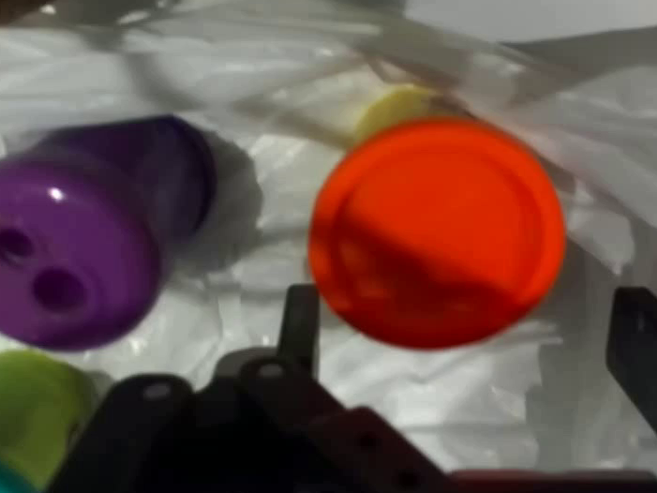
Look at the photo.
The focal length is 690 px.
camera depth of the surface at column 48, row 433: 0.20 m
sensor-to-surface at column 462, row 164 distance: 0.13 m
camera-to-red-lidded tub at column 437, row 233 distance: 0.14 m
